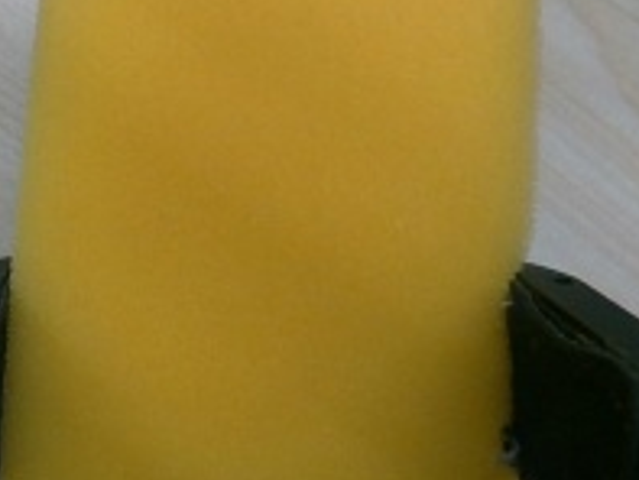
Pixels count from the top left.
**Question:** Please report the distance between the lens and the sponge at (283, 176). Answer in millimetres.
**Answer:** Around 93mm

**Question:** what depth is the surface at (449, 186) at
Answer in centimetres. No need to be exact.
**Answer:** Around 10cm

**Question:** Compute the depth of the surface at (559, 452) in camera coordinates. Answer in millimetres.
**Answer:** Around 85mm

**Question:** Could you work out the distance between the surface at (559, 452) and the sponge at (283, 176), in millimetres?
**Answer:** Around 46mm

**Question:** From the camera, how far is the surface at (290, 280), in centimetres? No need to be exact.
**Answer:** Around 9cm

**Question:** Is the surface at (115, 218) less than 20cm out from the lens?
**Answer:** Yes

